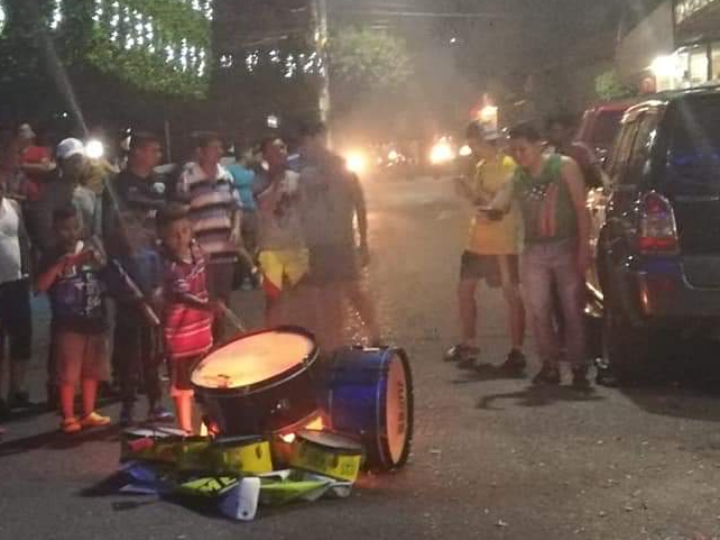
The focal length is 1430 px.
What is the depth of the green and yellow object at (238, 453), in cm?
671.5
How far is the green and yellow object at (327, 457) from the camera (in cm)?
675.0
